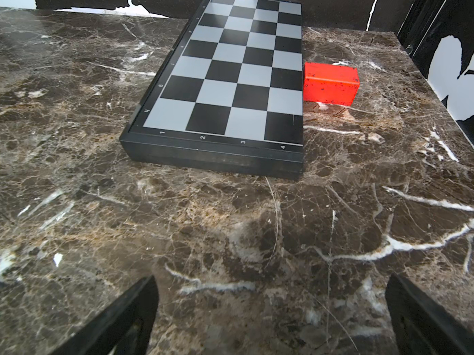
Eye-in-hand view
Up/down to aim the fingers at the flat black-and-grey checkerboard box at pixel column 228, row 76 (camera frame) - up
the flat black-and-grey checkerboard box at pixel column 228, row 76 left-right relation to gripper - left
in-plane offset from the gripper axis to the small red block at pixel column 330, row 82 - 6 cm right and 4 cm up
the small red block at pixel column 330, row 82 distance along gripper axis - 19 cm
